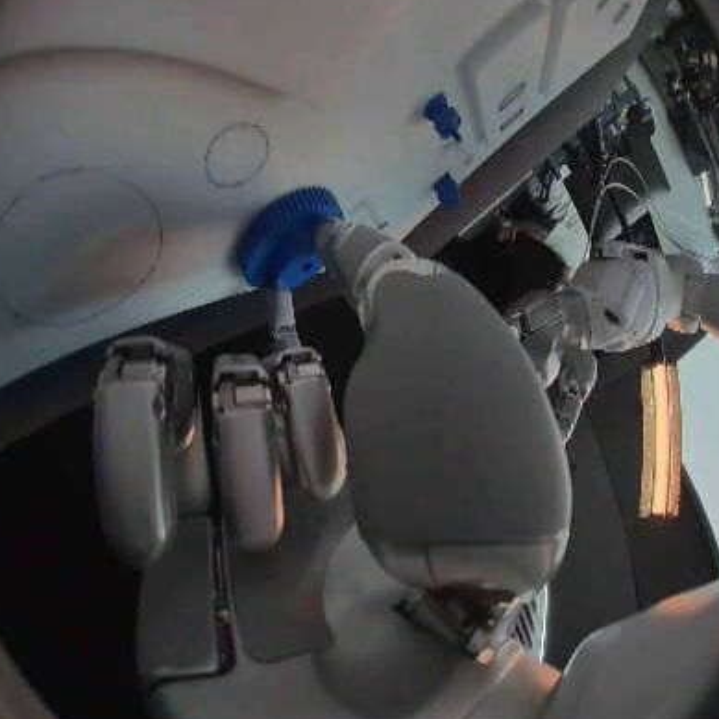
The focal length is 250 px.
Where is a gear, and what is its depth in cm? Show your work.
Position in the image: (289, 241)
Opposite edges: (243, 274), (339, 206)
Size in pixels = √((339 − 243)² + (274 − 206)²) = 118 px
True size ≈ 5.7 cm
Depth = focal length × true size ÷ size in pixels = 250 × 5.7 ÷ 118 = 12.1 cm
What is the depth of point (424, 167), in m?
0.165
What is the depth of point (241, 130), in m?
0.064
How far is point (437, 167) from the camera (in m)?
0.176
